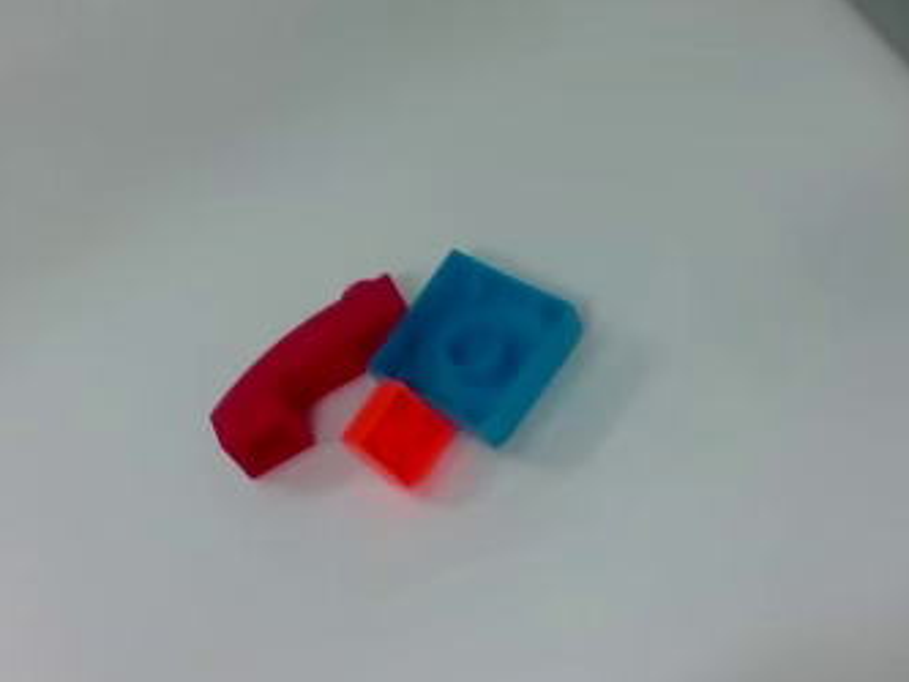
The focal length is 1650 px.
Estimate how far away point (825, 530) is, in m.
0.301
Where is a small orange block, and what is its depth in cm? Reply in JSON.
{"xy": [402, 432], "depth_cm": 33.0}
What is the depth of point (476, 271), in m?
0.343
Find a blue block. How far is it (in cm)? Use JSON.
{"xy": [476, 345], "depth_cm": 33.6}
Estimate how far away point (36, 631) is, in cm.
35.1
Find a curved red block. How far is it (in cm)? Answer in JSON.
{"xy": [301, 377], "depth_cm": 34.5}
